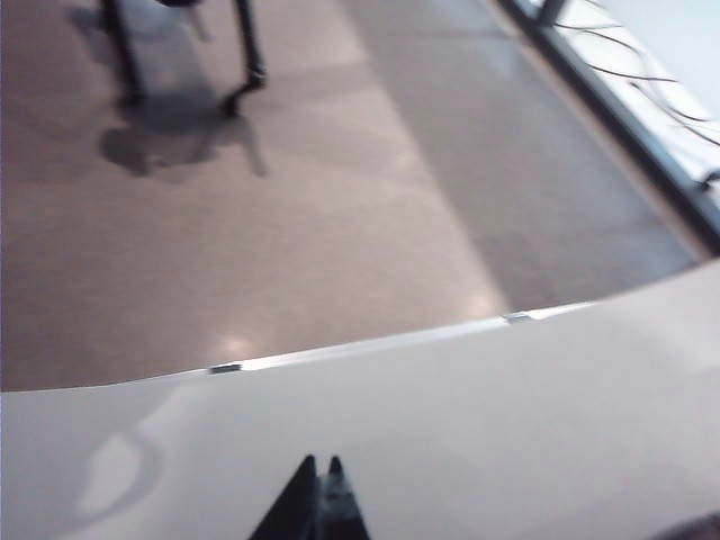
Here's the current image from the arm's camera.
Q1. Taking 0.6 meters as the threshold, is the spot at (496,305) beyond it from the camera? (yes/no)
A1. Yes

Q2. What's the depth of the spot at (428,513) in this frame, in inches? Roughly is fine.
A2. Approx. 10 inches

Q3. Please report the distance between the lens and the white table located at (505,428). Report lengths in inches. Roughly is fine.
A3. Approx. 12 inches

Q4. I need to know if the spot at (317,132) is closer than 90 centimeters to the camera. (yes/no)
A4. No

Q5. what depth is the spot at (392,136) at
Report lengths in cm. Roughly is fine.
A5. Approx. 148 centimeters

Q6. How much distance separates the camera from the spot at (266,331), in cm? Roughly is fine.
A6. Approx. 106 centimeters

